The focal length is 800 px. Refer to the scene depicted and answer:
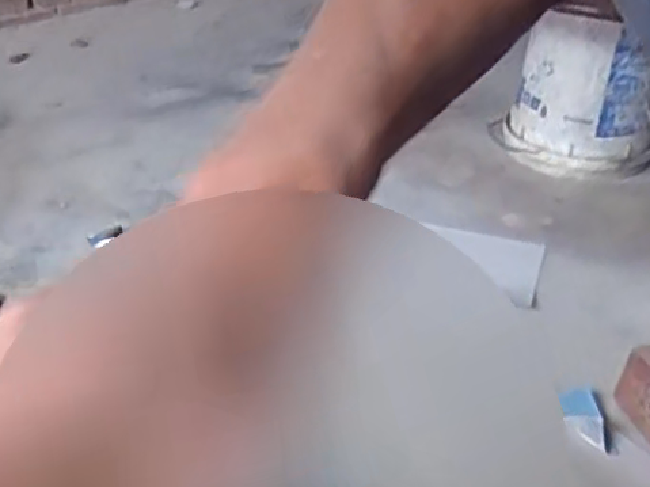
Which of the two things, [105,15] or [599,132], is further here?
[105,15]

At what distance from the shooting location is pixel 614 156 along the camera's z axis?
170.4 centimetres

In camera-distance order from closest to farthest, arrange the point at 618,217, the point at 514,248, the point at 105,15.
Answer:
the point at 514,248 → the point at 618,217 → the point at 105,15

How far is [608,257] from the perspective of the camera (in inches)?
58.79

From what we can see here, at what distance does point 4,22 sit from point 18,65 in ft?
0.693

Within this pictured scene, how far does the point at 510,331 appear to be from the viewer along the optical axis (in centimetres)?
132.5

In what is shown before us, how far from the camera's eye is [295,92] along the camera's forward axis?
0.296 m

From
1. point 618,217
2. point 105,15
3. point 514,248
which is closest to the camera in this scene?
point 514,248

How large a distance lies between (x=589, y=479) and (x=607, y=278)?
48.5cm

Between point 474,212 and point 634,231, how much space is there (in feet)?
1.018

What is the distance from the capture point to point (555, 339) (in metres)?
1.340

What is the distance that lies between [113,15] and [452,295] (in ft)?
5.947

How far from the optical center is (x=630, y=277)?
1445mm

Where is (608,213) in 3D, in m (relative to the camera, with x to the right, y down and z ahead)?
(0.558, -0.056, 1.624)

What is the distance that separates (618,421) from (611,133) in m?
0.757

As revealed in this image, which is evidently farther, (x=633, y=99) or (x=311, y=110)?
(x=633, y=99)

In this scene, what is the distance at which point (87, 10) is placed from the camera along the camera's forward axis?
262.8 cm

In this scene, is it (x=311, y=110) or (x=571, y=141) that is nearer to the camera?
(x=311, y=110)

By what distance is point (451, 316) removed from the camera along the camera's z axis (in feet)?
4.246

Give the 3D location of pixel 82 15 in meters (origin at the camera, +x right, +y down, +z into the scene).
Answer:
(-0.788, -0.735, 2.597)

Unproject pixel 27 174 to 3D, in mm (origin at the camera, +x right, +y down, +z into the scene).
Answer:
(-658, -153, 1743)

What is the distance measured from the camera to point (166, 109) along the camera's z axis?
82.98 inches

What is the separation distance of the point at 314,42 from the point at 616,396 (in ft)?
3.169
